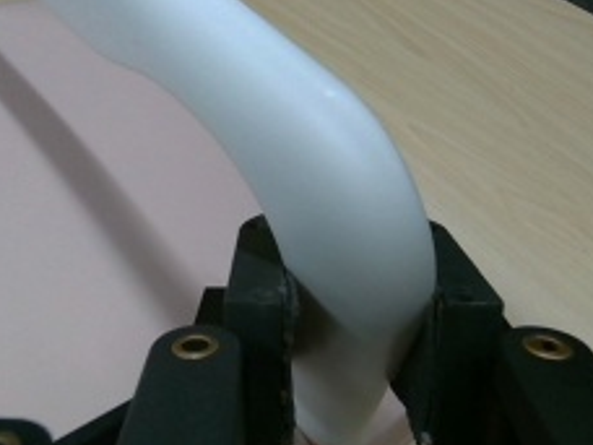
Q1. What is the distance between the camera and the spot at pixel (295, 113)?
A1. ~7.6 cm

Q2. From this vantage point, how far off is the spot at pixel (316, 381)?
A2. ~9.8 cm

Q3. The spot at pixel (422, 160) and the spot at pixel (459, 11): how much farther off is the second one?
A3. ~6.5 cm

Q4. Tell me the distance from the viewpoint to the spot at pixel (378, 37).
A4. ~42.5 cm

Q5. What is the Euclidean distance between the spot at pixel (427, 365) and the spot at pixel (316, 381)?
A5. ~2.5 cm

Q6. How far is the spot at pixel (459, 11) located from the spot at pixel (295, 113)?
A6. ~40.3 cm

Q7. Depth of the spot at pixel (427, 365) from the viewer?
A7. ~8.1 cm

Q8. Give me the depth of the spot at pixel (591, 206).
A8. ~33.9 cm

